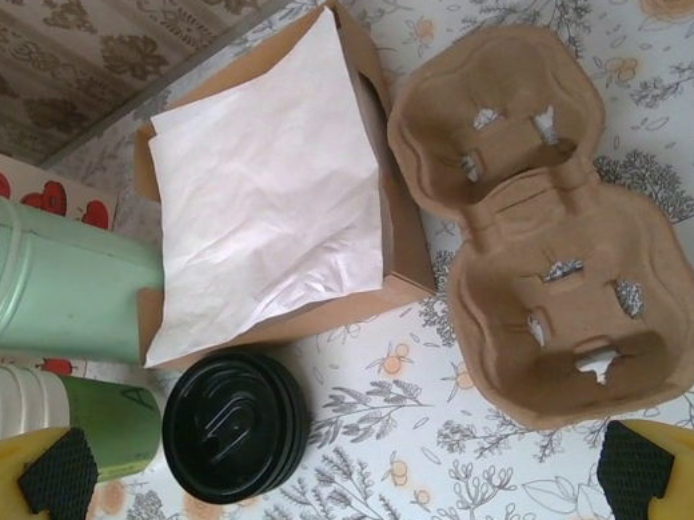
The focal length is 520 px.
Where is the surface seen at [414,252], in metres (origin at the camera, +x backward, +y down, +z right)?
(-0.306, -0.004, 0.039)

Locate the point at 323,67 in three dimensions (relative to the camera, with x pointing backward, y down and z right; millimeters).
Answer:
(-341, -127, -15)

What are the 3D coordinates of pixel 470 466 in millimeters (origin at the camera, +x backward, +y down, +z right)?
(-287, 113, 68)

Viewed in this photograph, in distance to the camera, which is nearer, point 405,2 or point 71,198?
point 405,2

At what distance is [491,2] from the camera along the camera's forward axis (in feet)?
1.142

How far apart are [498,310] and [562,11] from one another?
0.640 feet

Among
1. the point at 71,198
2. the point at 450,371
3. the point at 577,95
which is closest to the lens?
the point at 577,95

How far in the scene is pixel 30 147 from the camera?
0.654 m

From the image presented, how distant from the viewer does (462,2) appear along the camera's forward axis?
36.1cm

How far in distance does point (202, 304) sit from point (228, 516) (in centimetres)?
15.0

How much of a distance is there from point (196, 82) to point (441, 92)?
29.2 cm

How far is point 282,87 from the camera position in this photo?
1.220ft

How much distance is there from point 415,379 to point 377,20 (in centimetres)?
27.2

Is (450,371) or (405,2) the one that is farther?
(405,2)

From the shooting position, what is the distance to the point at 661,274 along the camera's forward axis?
8.69 inches

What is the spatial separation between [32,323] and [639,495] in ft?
1.172

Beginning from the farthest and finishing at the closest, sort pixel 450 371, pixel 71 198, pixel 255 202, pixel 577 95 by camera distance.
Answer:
pixel 71 198 > pixel 255 202 > pixel 450 371 > pixel 577 95

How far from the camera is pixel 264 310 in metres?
0.305

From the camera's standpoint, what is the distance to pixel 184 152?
41.6cm

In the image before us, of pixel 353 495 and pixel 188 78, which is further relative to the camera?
pixel 188 78

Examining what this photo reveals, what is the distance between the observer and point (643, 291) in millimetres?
237

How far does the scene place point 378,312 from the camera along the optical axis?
1.087ft

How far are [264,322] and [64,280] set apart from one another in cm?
14.8
